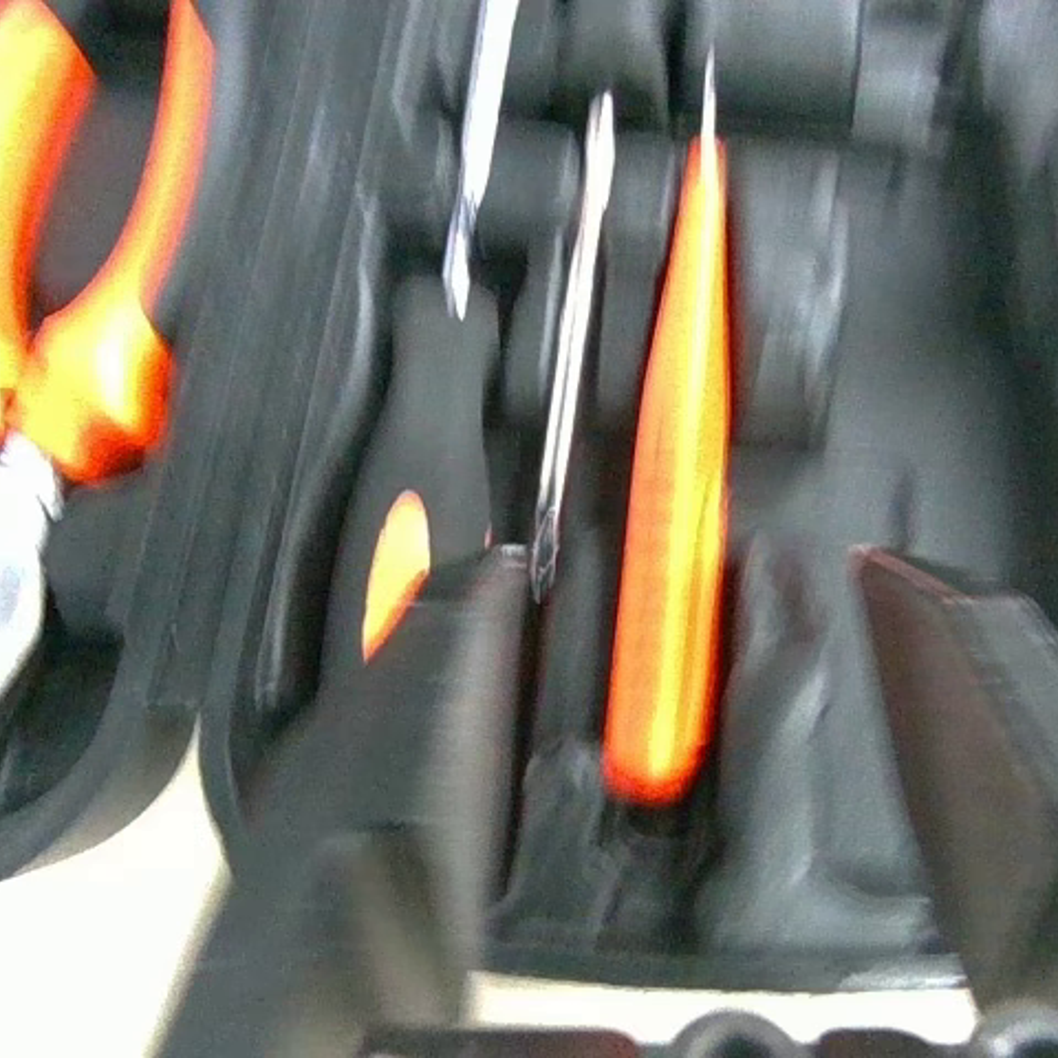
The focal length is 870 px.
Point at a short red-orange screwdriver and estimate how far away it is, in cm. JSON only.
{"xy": [673, 552], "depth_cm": 12.8}
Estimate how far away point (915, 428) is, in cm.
14.8
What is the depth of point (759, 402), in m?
0.142
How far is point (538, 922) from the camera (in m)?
0.114
